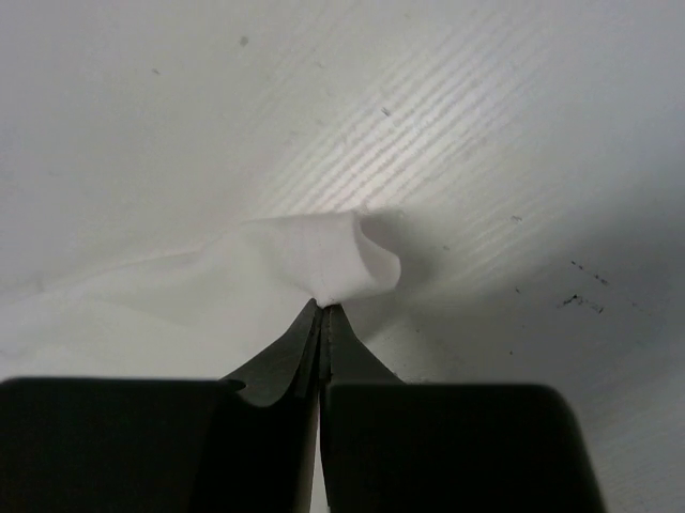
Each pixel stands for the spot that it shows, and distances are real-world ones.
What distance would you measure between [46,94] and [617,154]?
281 millimetres

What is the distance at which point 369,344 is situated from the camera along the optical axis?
18.9 centimetres

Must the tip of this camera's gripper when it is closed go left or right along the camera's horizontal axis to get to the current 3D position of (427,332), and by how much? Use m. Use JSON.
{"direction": "right", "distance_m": 0.042}

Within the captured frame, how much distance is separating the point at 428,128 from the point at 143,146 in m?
0.145

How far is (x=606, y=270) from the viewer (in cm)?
15.1

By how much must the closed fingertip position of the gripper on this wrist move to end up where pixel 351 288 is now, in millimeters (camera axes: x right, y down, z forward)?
(10, -6, 20)

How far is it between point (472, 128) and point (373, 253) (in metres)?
0.062

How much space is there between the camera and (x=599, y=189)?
5.78 inches

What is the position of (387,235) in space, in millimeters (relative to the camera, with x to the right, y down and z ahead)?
(19, -12, 177)

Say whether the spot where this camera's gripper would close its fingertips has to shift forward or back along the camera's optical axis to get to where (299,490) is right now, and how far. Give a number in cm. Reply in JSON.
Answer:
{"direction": "back", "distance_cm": 7.3}

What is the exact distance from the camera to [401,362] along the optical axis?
7.29 inches

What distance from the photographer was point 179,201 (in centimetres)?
21.2

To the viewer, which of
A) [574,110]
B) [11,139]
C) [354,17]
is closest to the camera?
[574,110]

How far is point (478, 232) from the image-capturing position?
164 mm

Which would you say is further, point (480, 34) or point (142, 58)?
point (142, 58)

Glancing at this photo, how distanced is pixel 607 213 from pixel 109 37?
0.241 m

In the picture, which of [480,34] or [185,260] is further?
[185,260]

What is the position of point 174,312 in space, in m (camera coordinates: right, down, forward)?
(-0.089, 0.026, 0.222)

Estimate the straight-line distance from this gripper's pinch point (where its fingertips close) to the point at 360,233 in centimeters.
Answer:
4.1

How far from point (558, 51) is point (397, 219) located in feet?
0.269

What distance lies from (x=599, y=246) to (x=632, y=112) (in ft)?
0.151

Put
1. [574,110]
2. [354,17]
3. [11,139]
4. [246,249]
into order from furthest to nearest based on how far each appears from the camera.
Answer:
[11,139]
[246,249]
[354,17]
[574,110]

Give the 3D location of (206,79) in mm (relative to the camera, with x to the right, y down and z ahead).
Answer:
(-64, -86, 195)

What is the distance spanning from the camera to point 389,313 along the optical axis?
183mm

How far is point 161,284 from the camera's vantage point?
223 mm

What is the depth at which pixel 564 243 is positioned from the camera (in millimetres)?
154

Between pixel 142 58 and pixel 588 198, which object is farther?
pixel 142 58
